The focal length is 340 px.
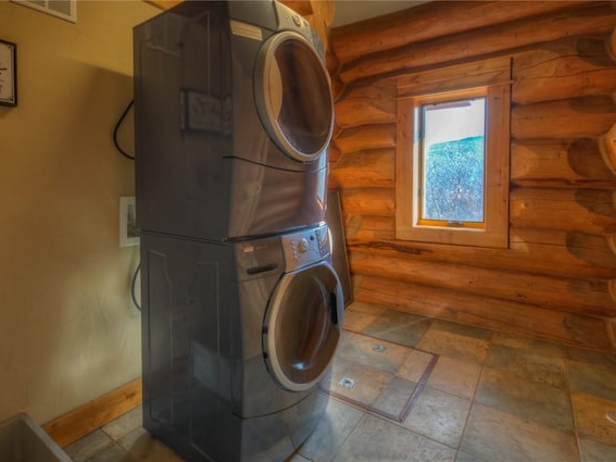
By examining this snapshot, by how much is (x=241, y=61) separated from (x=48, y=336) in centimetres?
127

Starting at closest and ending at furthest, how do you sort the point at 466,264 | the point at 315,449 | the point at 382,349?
the point at 315,449 → the point at 382,349 → the point at 466,264

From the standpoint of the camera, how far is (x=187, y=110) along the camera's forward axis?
114cm

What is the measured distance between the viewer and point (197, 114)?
1113 mm

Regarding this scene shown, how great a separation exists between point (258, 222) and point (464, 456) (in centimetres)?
124

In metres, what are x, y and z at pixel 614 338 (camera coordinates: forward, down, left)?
(2.26, 0.69, -1.95)

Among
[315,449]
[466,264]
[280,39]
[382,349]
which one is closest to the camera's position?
[280,39]

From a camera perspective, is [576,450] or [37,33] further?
[576,450]

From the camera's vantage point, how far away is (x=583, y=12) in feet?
7.06

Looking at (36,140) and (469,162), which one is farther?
(469,162)

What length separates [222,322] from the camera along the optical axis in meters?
1.10

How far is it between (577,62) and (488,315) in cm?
177

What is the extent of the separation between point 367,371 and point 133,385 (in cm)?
126

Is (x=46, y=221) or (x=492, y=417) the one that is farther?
(x=492, y=417)

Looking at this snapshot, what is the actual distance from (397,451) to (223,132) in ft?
4.60

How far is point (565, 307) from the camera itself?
2.42 meters

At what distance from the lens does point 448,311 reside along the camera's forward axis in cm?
280

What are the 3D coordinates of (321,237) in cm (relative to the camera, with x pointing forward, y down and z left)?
(140, 3, -5)

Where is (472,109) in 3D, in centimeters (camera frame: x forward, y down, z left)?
(259, -90, -121)

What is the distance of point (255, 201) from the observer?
3.62ft

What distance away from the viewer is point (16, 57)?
3.76ft

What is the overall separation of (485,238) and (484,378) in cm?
102

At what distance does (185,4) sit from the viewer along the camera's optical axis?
43.9 inches
